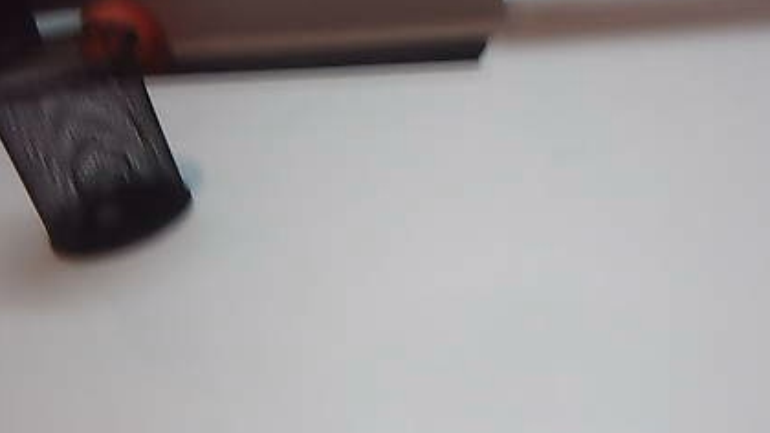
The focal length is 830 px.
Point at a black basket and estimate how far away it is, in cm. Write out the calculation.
Position in the image: (77, 129)
Edge pixels: (22, 179), (154, 115)
Size in pixels = √((154 − 22)² + (179 − 115)²) = 147 px
Actual size ≈ 7.6 cm
Distance from the camera = focal length × actual size ÷ size in pixels = 830 × 7.6 ÷ 147 = 42.9 cm
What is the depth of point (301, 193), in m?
0.482
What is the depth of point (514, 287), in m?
0.374
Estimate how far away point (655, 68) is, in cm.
54.2
